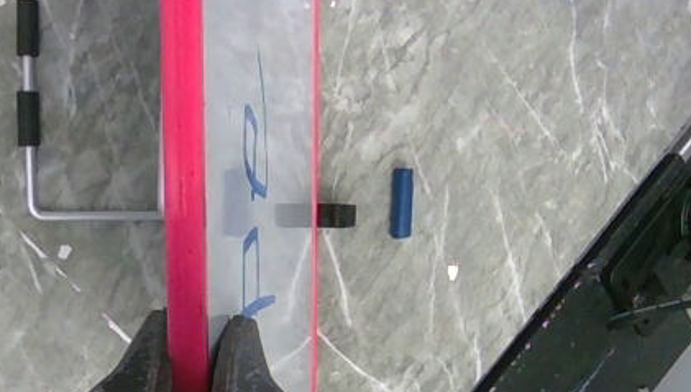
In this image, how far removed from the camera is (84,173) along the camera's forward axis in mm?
336

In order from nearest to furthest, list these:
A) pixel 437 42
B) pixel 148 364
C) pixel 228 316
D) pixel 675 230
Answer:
pixel 148 364 < pixel 228 316 < pixel 437 42 < pixel 675 230

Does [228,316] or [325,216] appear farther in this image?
[325,216]

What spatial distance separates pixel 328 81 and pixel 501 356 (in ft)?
0.74

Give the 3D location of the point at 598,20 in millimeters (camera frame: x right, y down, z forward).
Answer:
(169, -118, 522)

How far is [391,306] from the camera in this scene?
440 millimetres

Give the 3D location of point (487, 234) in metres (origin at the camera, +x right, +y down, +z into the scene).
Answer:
(0.089, 0.025, 0.478)

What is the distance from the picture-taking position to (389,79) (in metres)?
0.43

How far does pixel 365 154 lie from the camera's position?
0.43m

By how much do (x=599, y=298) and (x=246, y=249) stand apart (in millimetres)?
427

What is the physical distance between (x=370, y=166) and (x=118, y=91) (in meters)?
0.15

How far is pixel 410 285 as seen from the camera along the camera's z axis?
44.8cm

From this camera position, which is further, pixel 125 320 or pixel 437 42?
pixel 437 42

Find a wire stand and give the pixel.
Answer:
[28, 28]

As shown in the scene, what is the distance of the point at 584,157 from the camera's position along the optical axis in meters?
0.52

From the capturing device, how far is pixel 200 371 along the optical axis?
0.10 meters

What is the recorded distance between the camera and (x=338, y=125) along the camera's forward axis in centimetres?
41.5

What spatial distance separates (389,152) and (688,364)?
0.33 metres
